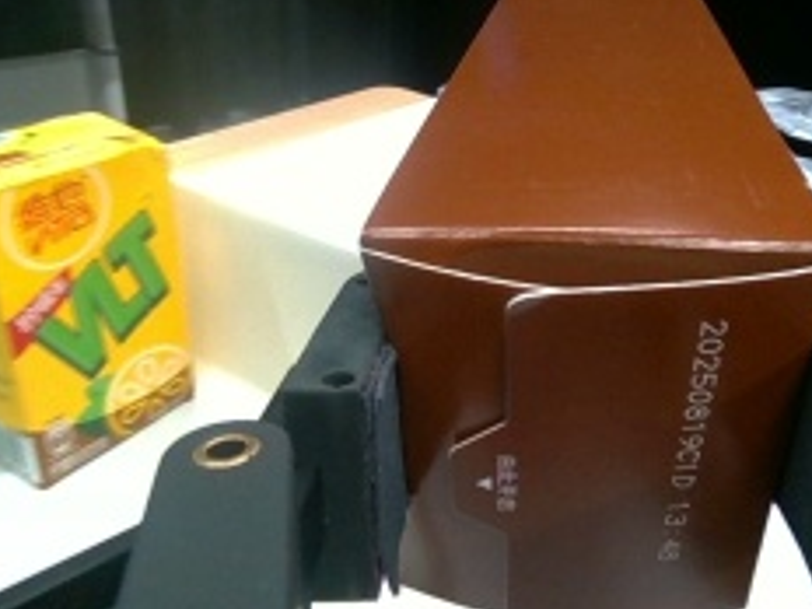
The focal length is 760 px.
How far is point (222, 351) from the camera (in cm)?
30.7
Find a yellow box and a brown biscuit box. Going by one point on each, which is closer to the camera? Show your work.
Yellow box: pixel (36, 204), depth ≈ 21.5 cm
Brown biscuit box: pixel (603, 250), depth ≈ 7.5 cm
Compare the depths: 7.5 < 21.5
Closer to the camera: brown biscuit box
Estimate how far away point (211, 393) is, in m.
0.300
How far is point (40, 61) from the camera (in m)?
1.570
